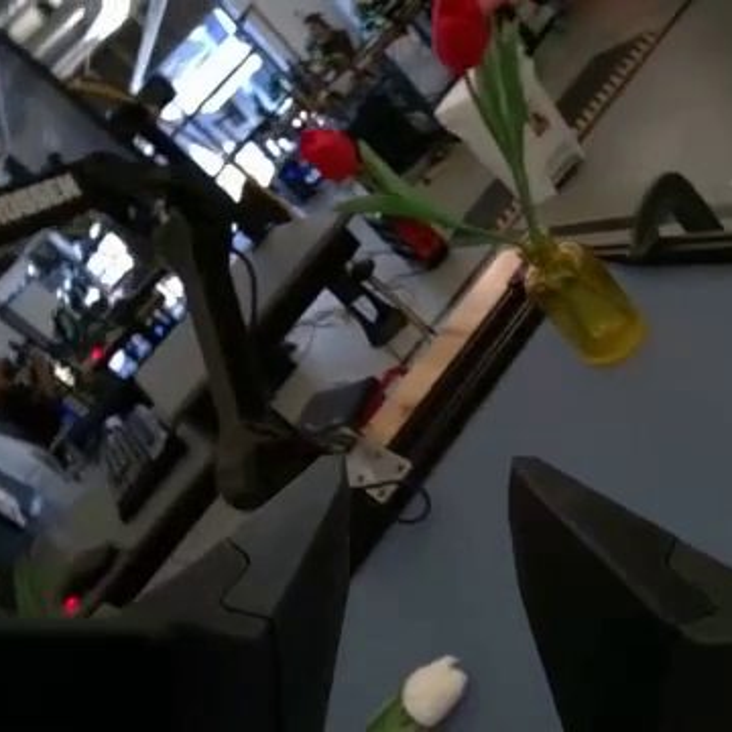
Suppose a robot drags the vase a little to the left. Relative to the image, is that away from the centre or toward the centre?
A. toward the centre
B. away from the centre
A
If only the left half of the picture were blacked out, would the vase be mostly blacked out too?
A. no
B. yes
A
